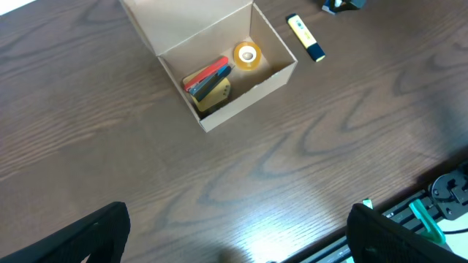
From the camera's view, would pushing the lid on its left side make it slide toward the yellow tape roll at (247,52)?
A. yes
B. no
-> A. yes
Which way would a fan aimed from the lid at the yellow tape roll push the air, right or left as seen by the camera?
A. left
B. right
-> B. right
